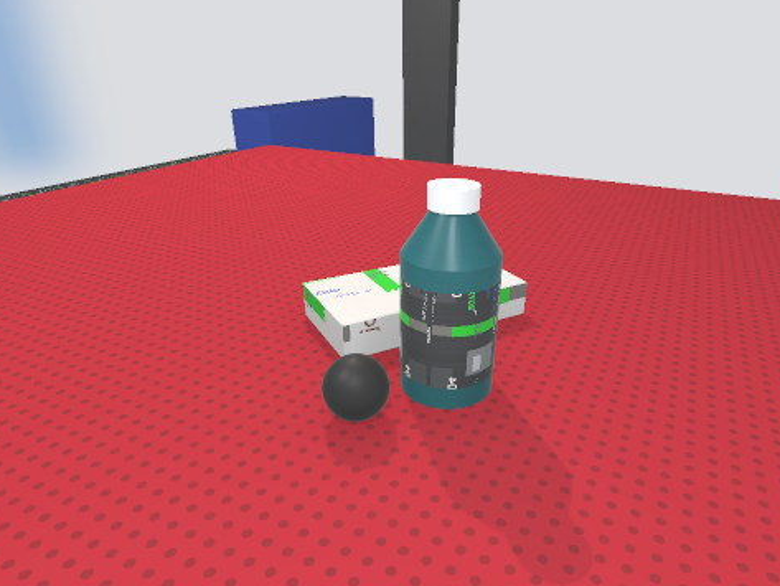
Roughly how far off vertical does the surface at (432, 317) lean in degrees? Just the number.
0
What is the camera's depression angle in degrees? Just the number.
24
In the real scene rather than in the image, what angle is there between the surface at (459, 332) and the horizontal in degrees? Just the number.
90
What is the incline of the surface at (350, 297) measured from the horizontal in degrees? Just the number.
0
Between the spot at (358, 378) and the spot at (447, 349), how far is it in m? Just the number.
0.05
